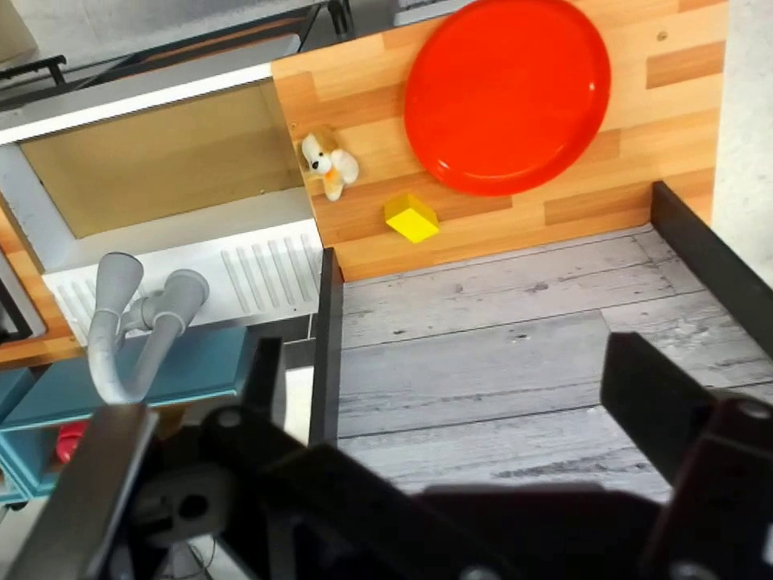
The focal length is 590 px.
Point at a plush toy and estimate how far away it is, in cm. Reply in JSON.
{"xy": [329, 163], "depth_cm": 53.9}
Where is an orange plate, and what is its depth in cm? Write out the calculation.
Position in the image: (506, 93)
Edge pixels: (403, 98), (609, 98)
Size in pixels = 609 - 403 = 206 px
True size ≈ 18.1 cm
Depth = focal length * true size / size in pixels = 590 * 18.1 / 206 = 51.8 cm
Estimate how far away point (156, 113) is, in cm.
66.0
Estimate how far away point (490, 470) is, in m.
0.407
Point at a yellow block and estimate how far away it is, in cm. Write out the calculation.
Position in the image: (412, 217)
Edge pixels: (388, 200), (433, 235)
Size in pixels = sqrt((433 - 388)^2 + (235 - 200)^2) = 57 px
True size ≈ 5.6 cm
Depth = focal length * true size / size in pixels = 590 * 5.6 / 57 = 58.0 cm
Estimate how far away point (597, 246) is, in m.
0.591
